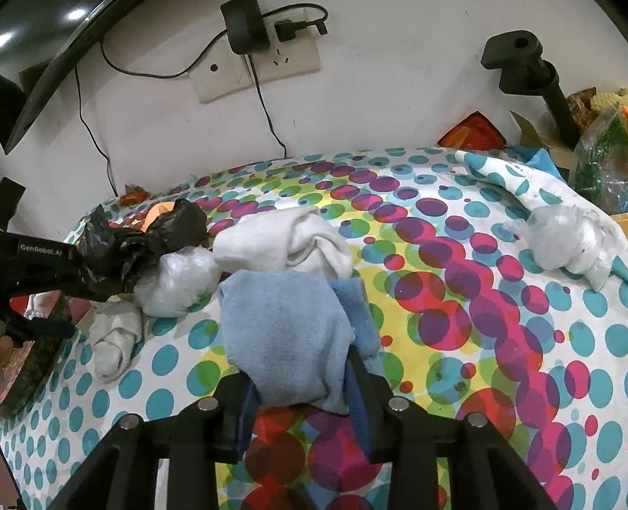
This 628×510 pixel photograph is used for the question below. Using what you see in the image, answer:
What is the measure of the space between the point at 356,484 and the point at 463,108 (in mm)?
373

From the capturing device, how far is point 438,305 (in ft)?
0.47

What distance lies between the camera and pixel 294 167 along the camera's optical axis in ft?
1.08

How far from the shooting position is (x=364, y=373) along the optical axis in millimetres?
90

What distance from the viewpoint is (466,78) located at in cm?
23.2

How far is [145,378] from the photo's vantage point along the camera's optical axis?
14.5 centimetres

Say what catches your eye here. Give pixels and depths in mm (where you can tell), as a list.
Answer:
- rolled white sock [112,337]: 147 mm
- black plastic bag [144,242]: 140 mm
- clear plastic wad [175,280]
- light blue sock [283,324]: 104 mm

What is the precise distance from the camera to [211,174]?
386mm

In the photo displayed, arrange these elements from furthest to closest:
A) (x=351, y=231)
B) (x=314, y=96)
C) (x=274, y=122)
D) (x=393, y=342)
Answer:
1. (x=274, y=122)
2. (x=314, y=96)
3. (x=351, y=231)
4. (x=393, y=342)

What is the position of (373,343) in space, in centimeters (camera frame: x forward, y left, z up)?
(11.7, -2.8, -4.1)

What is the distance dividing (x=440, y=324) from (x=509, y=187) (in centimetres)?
14.2

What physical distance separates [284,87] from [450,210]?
24.2 centimetres

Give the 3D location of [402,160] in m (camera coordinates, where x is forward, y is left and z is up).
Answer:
(0.286, -0.103, 0.111)

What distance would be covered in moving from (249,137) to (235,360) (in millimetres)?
329

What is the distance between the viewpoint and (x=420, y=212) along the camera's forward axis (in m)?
0.21

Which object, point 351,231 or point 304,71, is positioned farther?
point 304,71

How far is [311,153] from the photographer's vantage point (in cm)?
34.8

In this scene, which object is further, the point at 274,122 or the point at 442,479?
the point at 274,122
